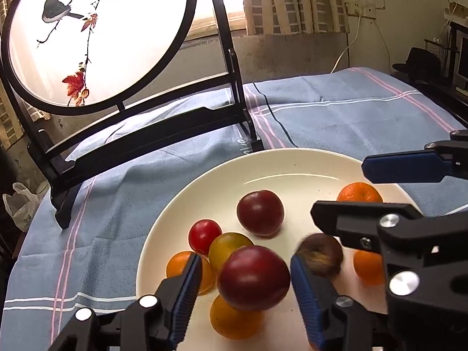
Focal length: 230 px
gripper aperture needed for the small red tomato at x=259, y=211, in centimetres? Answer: 4.2 centimetres.
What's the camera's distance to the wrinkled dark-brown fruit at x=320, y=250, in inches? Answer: 5.5 inches.
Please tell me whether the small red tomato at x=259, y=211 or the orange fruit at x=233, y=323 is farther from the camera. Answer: The small red tomato.
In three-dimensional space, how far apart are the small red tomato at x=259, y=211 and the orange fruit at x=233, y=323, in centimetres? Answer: 9.4 centimetres.
